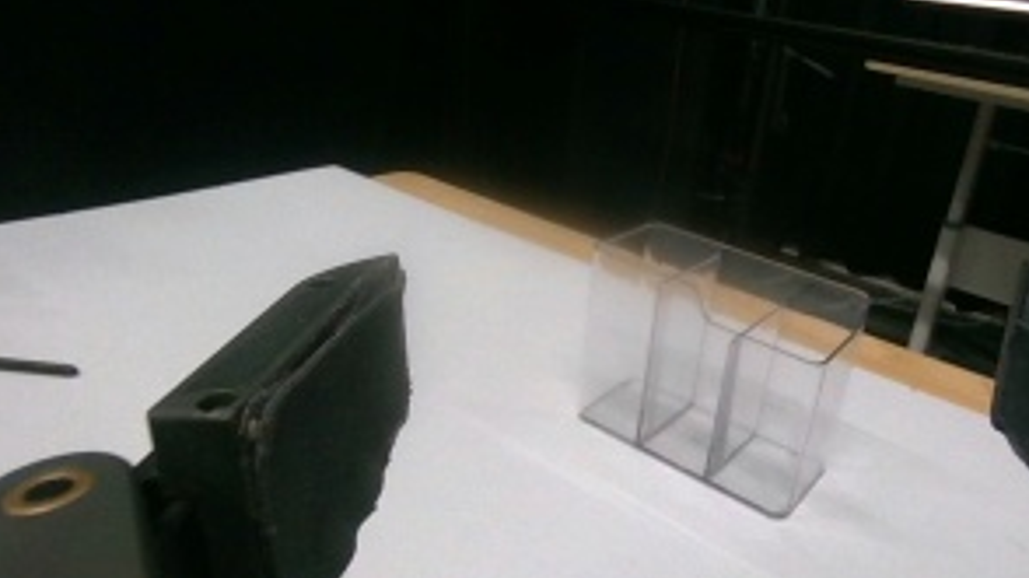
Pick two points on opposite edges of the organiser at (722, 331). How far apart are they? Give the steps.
Actual span ≈ 11.3 cm
Edge pixels: (674, 463), (745, 254)
Apparent span = √((745 − 674)² + (463 − 254)²) = 221 px
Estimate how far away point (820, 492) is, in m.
0.382
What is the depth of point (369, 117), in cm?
122.1
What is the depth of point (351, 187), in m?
0.730
